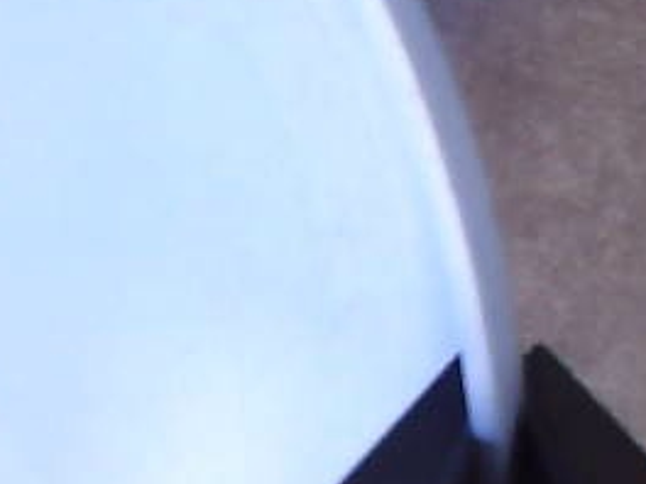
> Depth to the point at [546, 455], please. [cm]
approx. 9.5 cm
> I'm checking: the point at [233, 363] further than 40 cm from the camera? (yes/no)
no
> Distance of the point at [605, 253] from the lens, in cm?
approx. 25.4 cm
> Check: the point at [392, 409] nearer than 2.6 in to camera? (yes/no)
no
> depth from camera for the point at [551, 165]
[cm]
approx. 26.1 cm
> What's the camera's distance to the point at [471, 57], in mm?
approx. 272 mm
